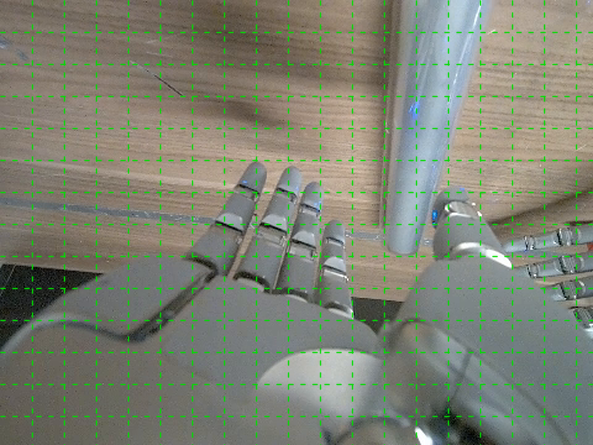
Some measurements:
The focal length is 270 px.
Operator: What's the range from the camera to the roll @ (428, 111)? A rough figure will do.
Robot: Around 18 centimetres
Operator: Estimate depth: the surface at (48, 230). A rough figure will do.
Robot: Around 47 centimetres
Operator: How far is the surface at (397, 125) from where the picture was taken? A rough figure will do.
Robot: Around 20 centimetres
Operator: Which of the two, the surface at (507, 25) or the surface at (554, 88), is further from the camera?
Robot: The surface at (554, 88)
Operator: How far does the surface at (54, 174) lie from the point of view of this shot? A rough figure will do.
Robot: Around 35 centimetres
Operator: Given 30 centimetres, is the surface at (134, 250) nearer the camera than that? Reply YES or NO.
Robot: NO
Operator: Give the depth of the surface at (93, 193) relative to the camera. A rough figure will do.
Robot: Around 37 centimetres
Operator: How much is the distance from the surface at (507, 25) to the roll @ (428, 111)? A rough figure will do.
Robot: Around 7 centimetres
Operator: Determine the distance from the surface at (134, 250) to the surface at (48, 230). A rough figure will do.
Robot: Around 12 centimetres
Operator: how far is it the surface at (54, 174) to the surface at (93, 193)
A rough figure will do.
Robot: Around 4 centimetres
